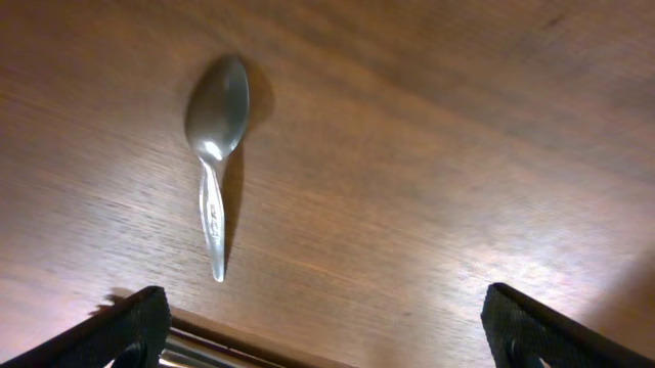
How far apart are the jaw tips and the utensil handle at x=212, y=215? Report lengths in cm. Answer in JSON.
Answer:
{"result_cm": 9.4}
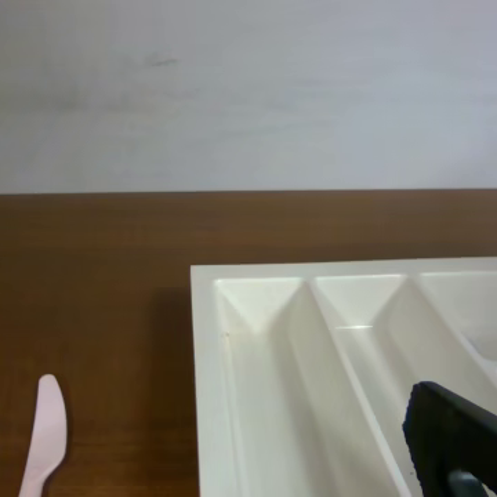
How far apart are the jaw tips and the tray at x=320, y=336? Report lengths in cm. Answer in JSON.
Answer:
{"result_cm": 23.7}
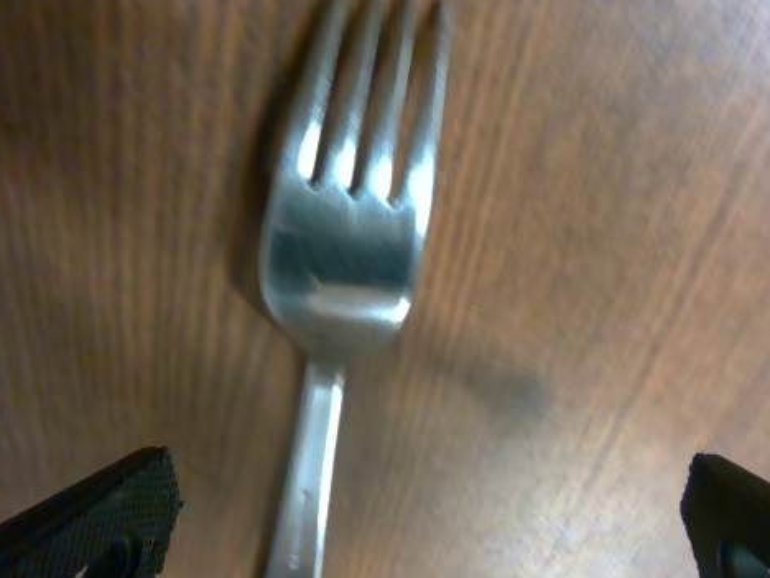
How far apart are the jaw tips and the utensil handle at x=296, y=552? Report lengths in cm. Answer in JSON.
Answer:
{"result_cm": 8.2}
